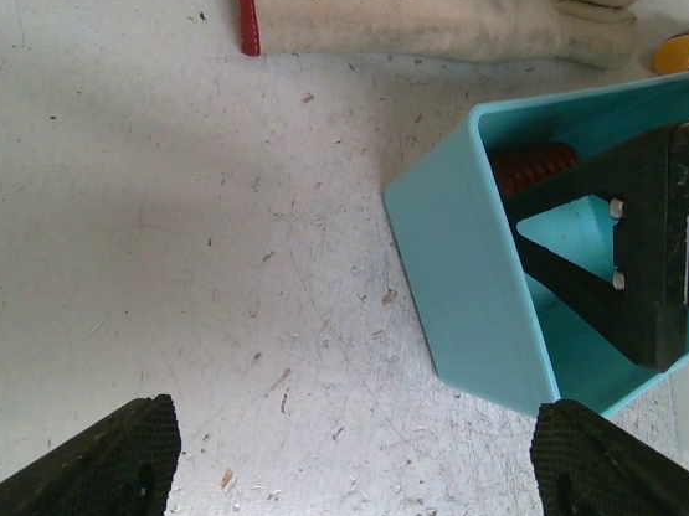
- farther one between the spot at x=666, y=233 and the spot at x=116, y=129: the spot at x=116, y=129
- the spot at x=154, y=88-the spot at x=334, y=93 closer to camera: the spot at x=154, y=88
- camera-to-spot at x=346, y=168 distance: 20.9 cm
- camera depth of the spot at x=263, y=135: 19.6 cm
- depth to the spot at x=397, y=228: 20.7 cm
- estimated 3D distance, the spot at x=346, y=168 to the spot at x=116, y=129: 9.0 cm
